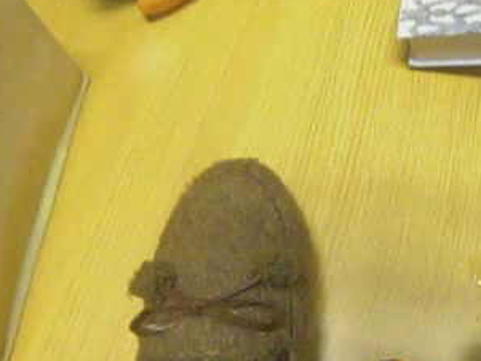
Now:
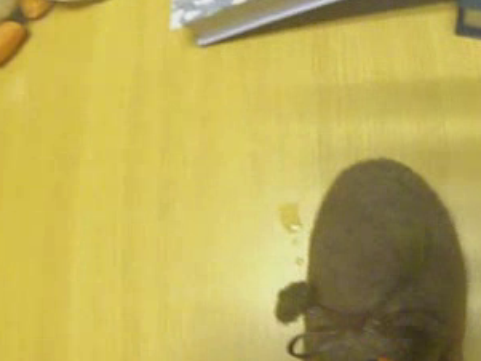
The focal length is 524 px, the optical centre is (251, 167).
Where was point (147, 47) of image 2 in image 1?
[343, 50]
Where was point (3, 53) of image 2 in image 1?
[162, 7]
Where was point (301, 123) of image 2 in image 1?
out of view
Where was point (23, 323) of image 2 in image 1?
[84, 314]
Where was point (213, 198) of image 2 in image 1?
[393, 229]
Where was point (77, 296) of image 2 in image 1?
hidden
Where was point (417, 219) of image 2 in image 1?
out of view
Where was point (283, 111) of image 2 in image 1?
out of view
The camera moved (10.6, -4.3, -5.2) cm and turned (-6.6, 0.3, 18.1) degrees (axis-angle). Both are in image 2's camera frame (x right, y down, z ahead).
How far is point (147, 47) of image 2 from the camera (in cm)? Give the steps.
Match in image 1: (343, 50)
Lens distortion: too large to triangulate
Estimated depth ≈ 39.4 cm
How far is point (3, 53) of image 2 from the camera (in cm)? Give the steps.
Match in image 1: (162, 7)
Lens distortion: too large to triangulate
Estimated depth ≈ 43.8 cm
